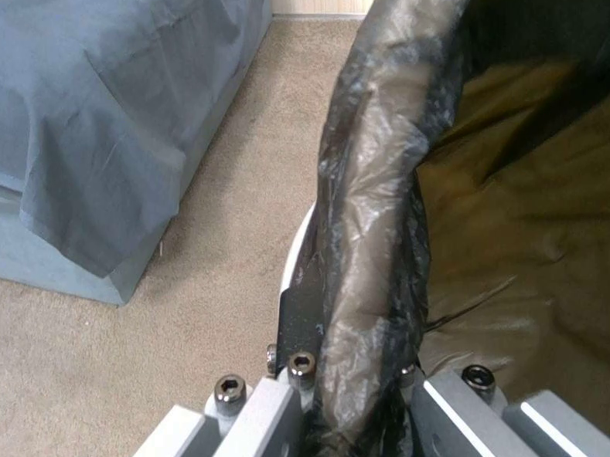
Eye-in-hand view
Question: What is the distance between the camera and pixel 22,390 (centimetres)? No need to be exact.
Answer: approx. 51 centimetres

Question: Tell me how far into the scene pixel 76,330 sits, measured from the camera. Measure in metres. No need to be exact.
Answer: approx. 0.56 metres

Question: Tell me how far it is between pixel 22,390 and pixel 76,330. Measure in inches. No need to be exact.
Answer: approx. 3 inches

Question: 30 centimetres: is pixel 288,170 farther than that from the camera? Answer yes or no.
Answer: yes

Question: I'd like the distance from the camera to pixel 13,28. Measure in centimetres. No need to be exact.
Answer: approx. 43 centimetres

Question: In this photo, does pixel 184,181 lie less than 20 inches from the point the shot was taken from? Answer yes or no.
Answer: no

